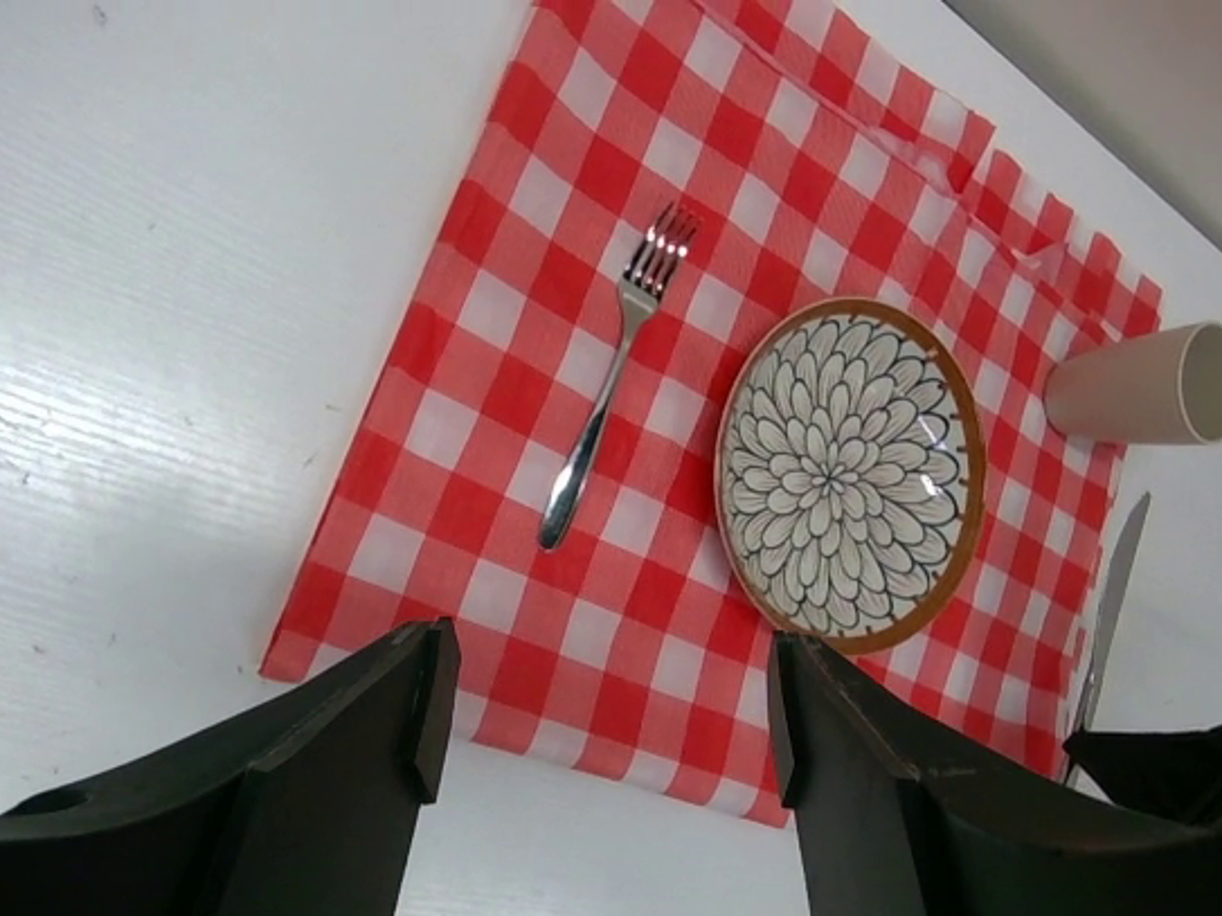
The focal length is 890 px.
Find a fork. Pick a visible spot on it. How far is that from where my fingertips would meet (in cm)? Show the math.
Where the fingertips would meet: pixel (605, 647), depth ≈ 14.9 cm
Fork: pixel (644, 282), depth ≈ 47.1 cm
Forward = object depth − fingertip depth = 47.1 − 14.9 = 32.2 cm
Right of the fingertips ≈ 0.8 cm
Down from the fingertips ≈ -15.8 cm
Total distance = √(forward² + right² + down²) = √(32.2² + 0.8² + (-15.8)²) = 35.9 cm
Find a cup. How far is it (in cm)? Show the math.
Pixel: (1160, 388)
Opposite edges: (1144, 336), (1144, 442)
Size in the image = 442 − 336 = 106 px
Physical size ≈ 6.9 cm
Depth = focal length × physical size / size in the image = 890 × 6.9 / 106 = 57.9 cm
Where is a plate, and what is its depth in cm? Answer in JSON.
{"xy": [849, 448], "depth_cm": 54.1}
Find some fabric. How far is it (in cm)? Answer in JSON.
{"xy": [829, 169], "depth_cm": 52.3}
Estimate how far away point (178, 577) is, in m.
0.377
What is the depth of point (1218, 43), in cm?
54.5
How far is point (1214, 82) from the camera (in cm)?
57.6
